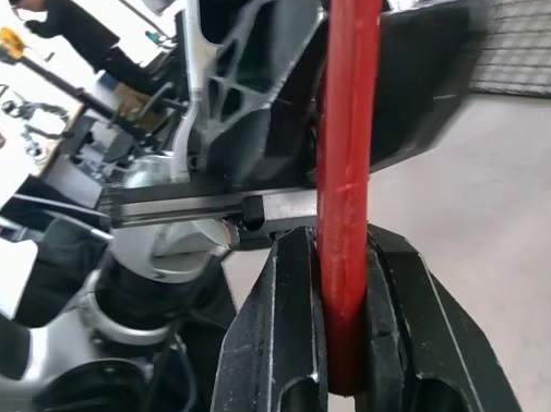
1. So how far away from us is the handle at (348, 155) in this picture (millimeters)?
62 millimeters
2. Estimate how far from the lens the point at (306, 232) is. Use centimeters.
8.1 centimeters
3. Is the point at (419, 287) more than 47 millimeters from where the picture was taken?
yes
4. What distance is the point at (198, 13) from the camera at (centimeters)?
12.3 centimeters
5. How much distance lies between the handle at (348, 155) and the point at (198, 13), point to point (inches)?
3.3 inches
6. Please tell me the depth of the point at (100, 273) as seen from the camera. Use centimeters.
27.7 centimeters
